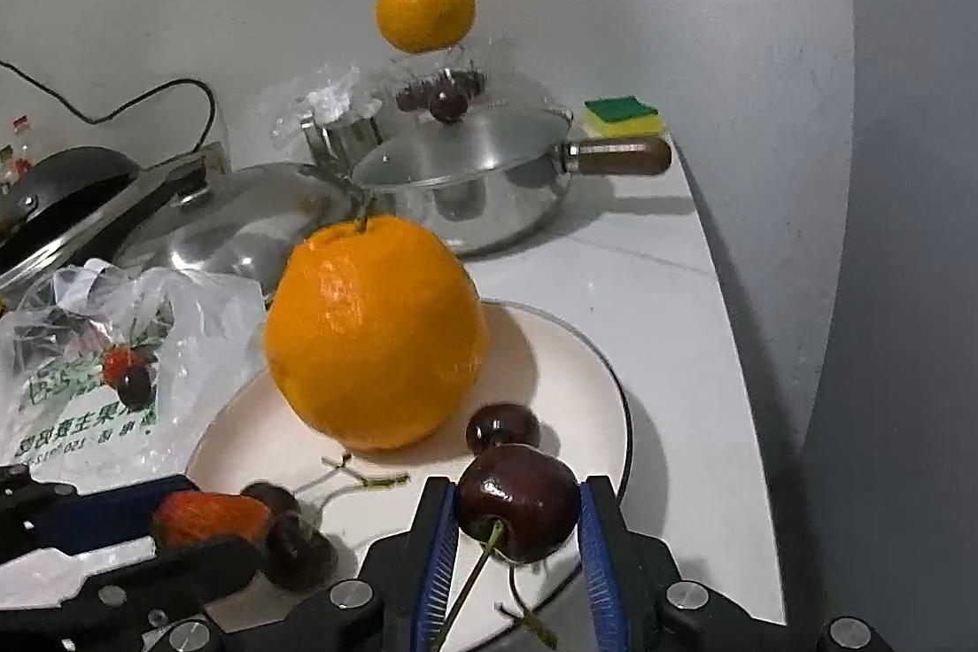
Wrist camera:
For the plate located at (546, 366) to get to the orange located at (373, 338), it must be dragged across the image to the left.
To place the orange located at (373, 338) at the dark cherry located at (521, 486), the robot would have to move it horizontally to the right in the image.
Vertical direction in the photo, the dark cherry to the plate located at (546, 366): up.
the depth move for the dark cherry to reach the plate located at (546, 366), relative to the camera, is farther
